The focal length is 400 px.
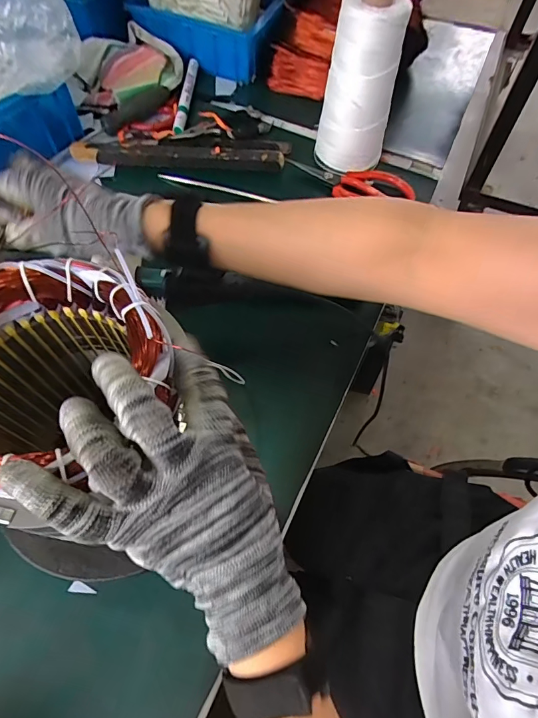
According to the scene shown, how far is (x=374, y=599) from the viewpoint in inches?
15.84

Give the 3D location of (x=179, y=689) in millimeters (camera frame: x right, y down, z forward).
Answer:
(-66, 249, 271)

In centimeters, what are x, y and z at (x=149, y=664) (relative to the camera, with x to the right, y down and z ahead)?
(-9.1, 23.5, 28.0)

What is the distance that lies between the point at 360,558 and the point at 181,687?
0.820 ft

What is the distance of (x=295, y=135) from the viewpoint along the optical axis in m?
0.59

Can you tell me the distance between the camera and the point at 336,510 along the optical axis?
521mm

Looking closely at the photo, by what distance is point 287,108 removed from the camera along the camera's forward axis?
63.4 centimetres

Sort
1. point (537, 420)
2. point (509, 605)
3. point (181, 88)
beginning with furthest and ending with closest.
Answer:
point (537, 420) > point (181, 88) > point (509, 605)

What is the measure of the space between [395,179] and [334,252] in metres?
0.29

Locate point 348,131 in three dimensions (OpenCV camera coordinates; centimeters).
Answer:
(9.7, -26.2, 51.6)

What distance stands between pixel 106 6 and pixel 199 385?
2.083 ft

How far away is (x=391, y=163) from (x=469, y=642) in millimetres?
558

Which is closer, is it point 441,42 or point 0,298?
point 0,298

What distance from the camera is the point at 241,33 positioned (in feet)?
1.99

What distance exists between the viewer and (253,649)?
0.19 metres

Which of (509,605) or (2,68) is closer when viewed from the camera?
(509,605)

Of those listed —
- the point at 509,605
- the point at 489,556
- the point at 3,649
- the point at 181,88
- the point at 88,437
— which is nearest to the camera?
the point at 88,437

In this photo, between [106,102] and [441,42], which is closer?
[106,102]

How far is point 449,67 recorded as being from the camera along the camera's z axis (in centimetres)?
70.6

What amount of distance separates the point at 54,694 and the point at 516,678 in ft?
1.00

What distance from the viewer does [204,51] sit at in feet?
2.07

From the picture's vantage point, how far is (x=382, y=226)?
0.30m

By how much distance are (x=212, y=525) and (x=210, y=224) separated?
220 millimetres
